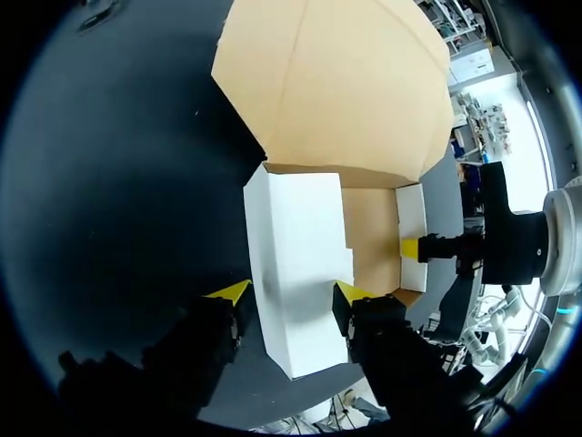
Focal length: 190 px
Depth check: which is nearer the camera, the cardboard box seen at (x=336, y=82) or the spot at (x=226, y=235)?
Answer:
cardboard box seen at (x=336, y=82)
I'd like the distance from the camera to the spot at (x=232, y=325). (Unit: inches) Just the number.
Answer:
2.9
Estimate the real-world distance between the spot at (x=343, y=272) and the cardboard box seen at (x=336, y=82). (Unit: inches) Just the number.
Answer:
4.6
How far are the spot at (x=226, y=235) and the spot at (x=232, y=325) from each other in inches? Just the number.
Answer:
2.6
